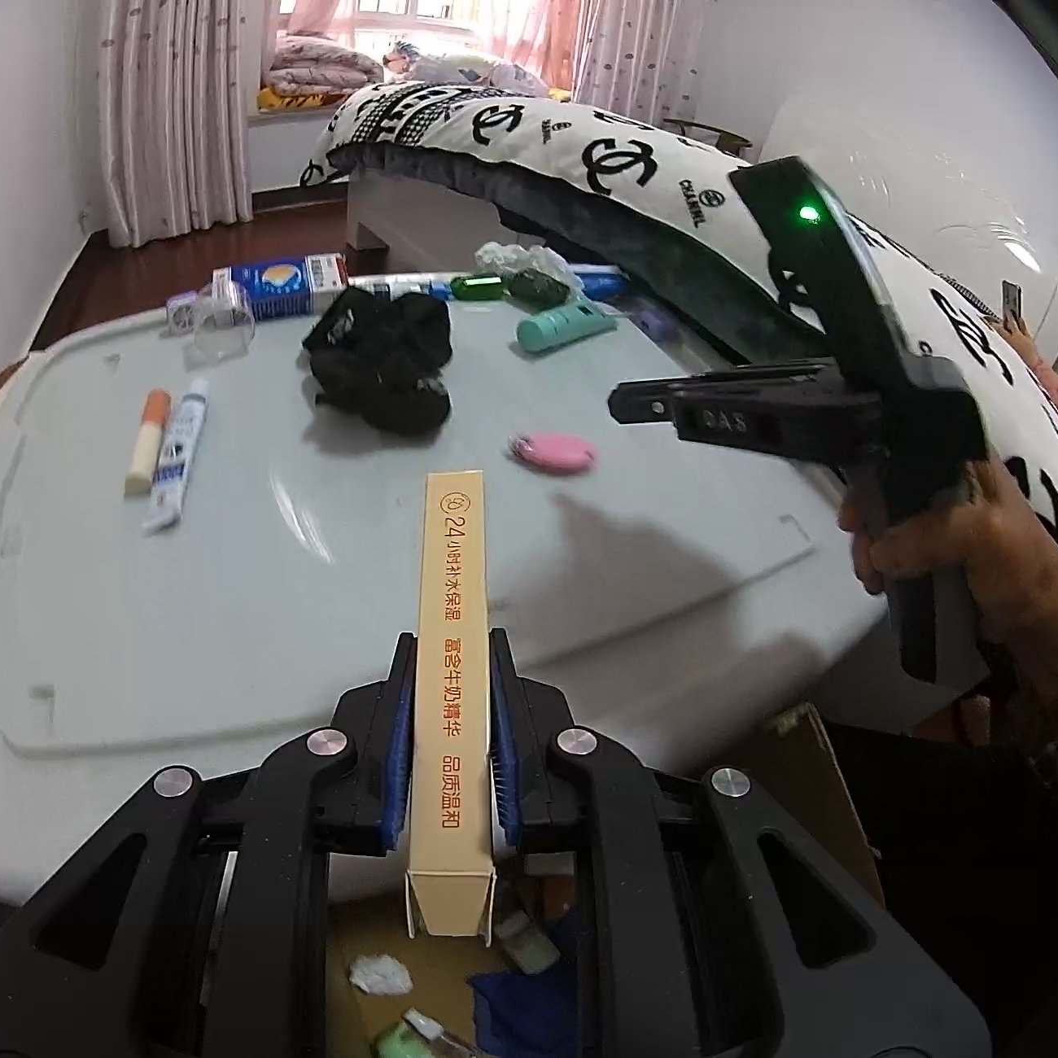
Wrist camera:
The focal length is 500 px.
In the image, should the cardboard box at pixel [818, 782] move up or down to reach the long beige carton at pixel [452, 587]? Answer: up
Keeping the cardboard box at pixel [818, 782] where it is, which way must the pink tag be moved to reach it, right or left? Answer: right
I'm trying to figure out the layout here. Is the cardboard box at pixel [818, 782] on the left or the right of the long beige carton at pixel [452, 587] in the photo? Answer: right
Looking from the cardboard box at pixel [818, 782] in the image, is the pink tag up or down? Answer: up
